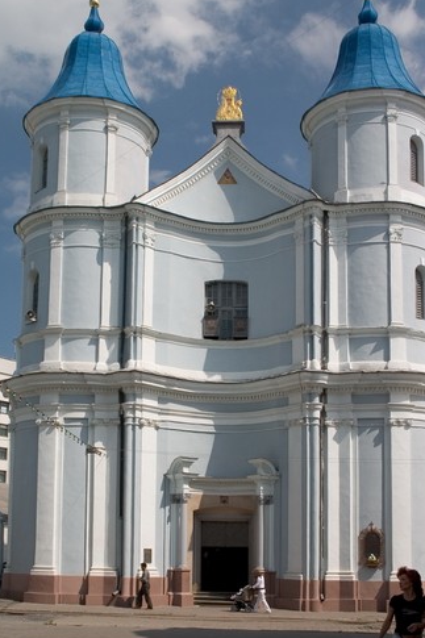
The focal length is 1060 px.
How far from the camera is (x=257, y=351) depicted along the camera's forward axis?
36061mm

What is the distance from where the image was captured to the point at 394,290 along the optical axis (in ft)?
112

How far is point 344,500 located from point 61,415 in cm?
950

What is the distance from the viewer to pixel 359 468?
110ft

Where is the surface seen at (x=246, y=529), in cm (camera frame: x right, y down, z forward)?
(115, 706, 3548)

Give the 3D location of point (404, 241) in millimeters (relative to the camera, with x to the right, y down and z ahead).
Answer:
(6292, -2542, 34805)

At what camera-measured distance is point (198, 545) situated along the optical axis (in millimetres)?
35119

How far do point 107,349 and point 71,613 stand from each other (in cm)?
884

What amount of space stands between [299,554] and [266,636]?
9.23 metres

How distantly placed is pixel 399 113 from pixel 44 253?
12.9m

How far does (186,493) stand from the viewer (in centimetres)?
3467

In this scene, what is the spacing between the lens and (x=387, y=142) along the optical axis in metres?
35.7

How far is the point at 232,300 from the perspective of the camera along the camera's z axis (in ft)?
122

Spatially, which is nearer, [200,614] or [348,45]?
[200,614]

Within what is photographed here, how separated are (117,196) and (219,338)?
19.6 ft

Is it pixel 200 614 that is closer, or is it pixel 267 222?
pixel 200 614

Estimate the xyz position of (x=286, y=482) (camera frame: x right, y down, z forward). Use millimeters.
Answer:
(2374, 5256, 34105)

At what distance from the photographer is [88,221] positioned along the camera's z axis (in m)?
35.6

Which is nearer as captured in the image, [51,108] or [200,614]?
[200,614]

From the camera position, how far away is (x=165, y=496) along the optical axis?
34.7m

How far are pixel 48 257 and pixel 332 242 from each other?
951 cm
